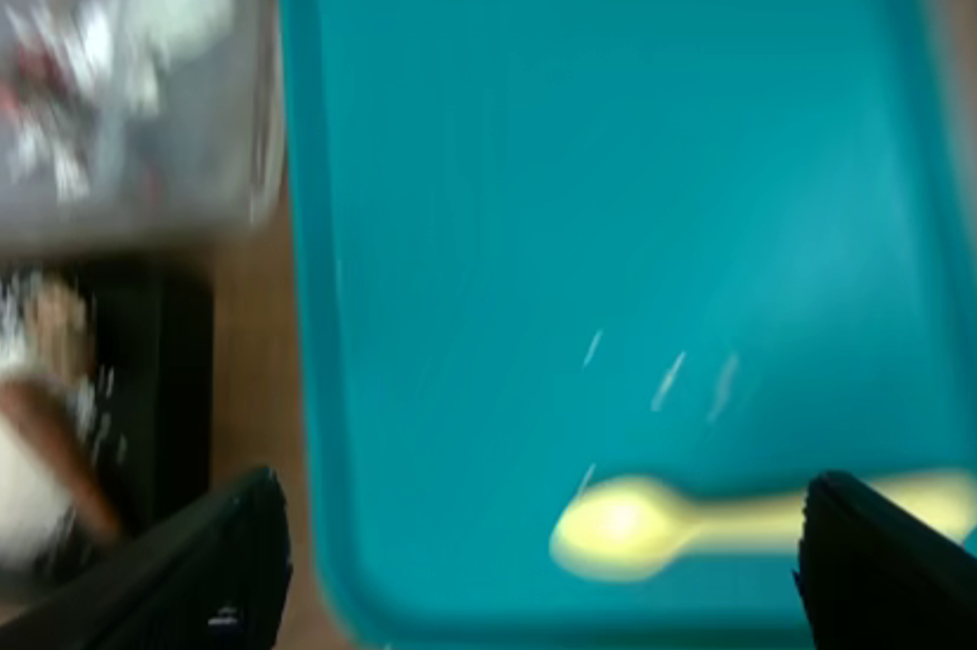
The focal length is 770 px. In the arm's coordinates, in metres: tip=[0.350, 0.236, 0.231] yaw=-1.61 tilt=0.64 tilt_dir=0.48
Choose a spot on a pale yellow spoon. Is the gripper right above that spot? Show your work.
Pale yellow spoon: at (630, 525)
Where the gripper would land: (743, 376)
Error right in the picture ≈ -0.046 m
Error up in the picture ≈ -0.060 m
Picture right, in the arm's axes = (cos(yaw), sin(yaw)) = (cos(-1.61), sin(-1.61)) = (-0.039, -0.999)
Picture up, in the arm's axes = (-sin(yaw), cos(yaw)) = (0.999, -0.039)
Move = error right × picture right + error up × picture up = -0.046 × (-0.039, -0.999) + (-0.060) × (0.999, -0.039) = (-0.058, 0.048) m
Target = tip + move = (0.350, 0.236) + (-0.058, 0.048) = (0.292, 0.284) m
Distance to move = √((-0.058)² + 0.048²) = 0.075 m
Lined up (within 0.02 m)? 0.075 ≥ 0.02, so no
